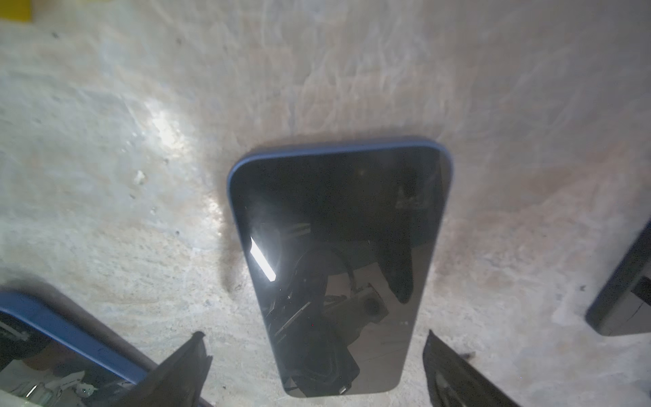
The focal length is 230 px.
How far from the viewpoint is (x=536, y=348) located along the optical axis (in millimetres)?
132

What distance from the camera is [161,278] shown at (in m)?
0.100

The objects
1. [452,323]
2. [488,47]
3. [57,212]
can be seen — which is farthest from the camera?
[452,323]

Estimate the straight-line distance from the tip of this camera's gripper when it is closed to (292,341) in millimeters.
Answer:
31

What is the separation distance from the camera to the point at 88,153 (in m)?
0.074

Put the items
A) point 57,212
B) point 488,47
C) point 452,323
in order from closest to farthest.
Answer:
point 488,47 → point 57,212 → point 452,323

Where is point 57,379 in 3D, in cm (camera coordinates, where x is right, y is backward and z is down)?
(-14.9, -12.9, 9.0)

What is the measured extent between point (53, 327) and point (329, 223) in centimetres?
13.3

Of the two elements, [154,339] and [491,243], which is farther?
[154,339]

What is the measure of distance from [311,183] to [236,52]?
0.041 meters

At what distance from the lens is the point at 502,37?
0.202 feet

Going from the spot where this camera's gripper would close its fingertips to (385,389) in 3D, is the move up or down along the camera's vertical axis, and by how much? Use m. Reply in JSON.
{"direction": "down", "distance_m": 0.058}

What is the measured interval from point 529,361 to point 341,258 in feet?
0.474

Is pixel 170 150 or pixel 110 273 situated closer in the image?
pixel 170 150

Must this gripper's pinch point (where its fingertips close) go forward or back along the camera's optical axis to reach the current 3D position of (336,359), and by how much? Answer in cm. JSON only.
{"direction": "forward", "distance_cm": 3.2}

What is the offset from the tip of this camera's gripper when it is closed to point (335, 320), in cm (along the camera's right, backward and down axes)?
(0.8, -1.6, -0.1)

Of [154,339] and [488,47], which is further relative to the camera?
[154,339]

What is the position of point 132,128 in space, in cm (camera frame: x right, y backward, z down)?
(-5.8, -7.0, -2.4)

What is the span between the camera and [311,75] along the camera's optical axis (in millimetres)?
65

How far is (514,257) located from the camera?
0.098m

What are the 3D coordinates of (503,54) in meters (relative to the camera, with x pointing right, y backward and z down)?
(0.052, -0.063, -0.041)

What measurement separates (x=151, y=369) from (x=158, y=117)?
14.0cm

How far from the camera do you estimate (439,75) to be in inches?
2.57

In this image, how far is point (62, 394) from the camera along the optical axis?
133mm

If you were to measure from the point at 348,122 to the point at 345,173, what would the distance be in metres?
0.015

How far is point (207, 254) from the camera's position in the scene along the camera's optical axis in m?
0.094

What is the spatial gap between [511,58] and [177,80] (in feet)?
0.310
